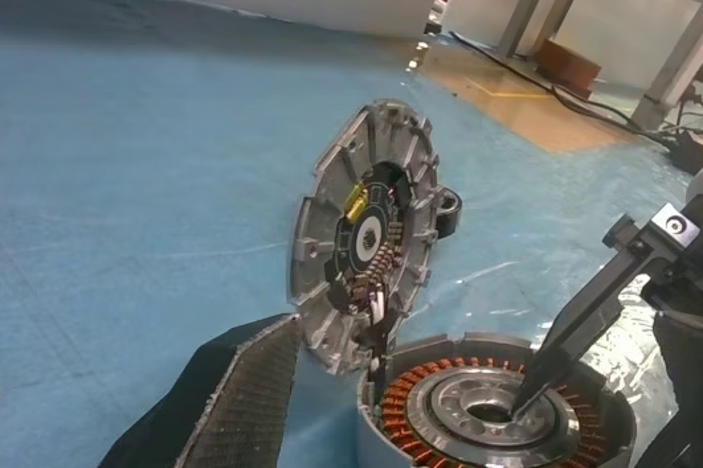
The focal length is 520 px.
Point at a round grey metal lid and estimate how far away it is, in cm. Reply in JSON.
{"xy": [363, 237], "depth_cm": 17.2}
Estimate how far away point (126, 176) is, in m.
0.275
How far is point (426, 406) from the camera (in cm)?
17.5
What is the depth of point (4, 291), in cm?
18.9
